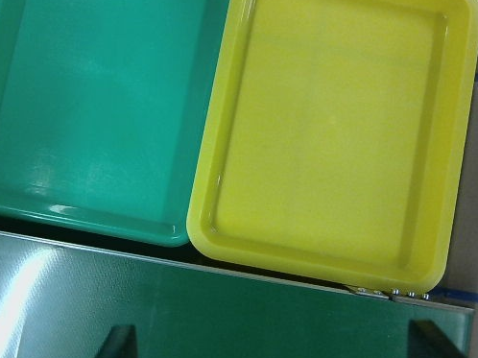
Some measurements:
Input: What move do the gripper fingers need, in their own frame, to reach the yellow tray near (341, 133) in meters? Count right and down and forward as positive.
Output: +0.099, -0.063, +0.326
